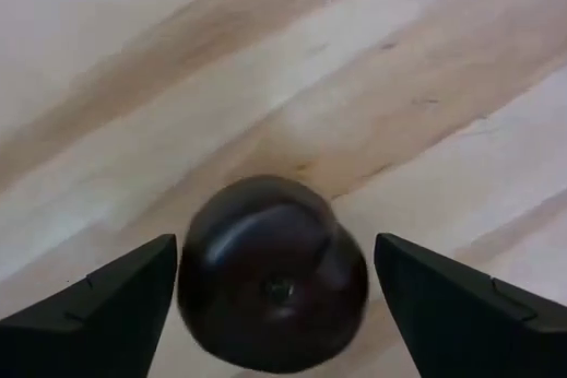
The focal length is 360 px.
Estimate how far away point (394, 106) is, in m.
0.127
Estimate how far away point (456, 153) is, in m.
0.132
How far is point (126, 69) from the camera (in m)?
0.121
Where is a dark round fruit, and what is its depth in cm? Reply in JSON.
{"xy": [270, 271], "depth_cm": 9.0}
